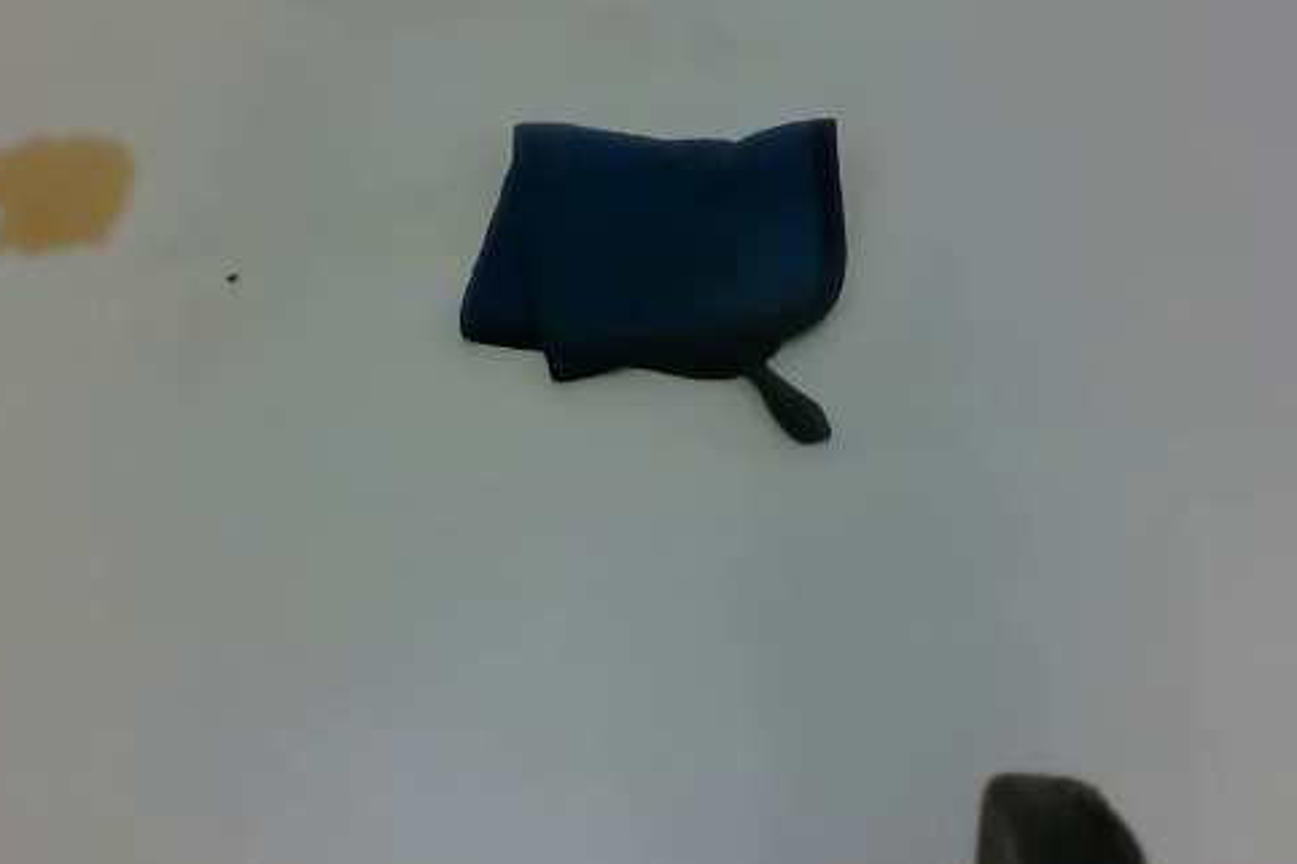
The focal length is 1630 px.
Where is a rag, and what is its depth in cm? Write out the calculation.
Location: (657, 246)
Edges: (480, 250), (844, 284)
Size in the image = √((844 − 480)² + (284 − 250)²) = 366 px
Physical size ≈ 13.0 cm
Distance from the camera = focal length × physical size / size in the image = 1630 × 13.0 / 366 = 57.9 cm
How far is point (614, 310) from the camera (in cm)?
56.6
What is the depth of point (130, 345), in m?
0.595
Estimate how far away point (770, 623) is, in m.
0.516
